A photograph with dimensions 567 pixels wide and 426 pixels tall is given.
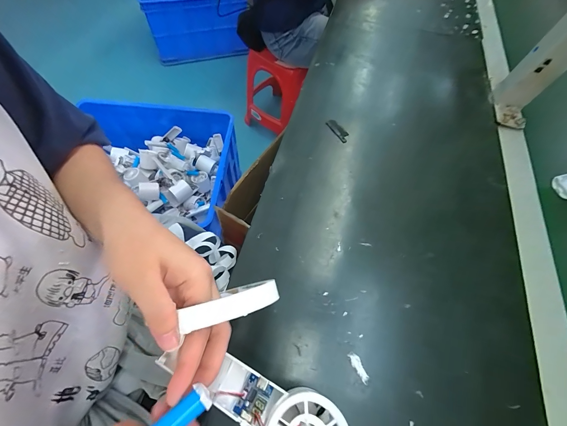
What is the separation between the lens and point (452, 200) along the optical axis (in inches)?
12.97

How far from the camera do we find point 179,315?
0.561 ft

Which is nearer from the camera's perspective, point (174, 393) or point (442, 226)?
point (174, 393)

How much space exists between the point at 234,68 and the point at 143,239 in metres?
1.818

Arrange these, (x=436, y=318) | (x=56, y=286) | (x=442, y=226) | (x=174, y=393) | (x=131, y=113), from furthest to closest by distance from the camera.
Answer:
1. (x=131, y=113)
2. (x=442, y=226)
3. (x=436, y=318)
4. (x=56, y=286)
5. (x=174, y=393)

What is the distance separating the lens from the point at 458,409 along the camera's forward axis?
22.4 cm

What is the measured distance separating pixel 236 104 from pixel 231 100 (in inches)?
1.64

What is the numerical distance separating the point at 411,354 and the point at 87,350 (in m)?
0.307

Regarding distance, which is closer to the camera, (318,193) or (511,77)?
(318,193)

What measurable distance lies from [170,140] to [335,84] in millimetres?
805

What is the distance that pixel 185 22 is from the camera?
1.608m

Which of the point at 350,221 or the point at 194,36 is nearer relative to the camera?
the point at 350,221

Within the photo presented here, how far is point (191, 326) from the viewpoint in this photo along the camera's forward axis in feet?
0.556

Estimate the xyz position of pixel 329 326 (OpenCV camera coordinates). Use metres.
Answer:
(0.046, 0.111, 0.255)

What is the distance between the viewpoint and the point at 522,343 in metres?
0.246

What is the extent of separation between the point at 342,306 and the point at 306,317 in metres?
0.039

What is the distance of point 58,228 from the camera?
205mm

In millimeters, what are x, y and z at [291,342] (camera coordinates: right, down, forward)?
(8, 125, 250)

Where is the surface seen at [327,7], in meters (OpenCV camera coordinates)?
(0.173, -0.815, 1.023)

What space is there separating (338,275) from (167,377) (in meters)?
0.245

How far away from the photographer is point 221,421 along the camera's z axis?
8.57 inches

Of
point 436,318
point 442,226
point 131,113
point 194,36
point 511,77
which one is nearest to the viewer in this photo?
point 436,318

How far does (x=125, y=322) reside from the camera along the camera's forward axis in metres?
0.277
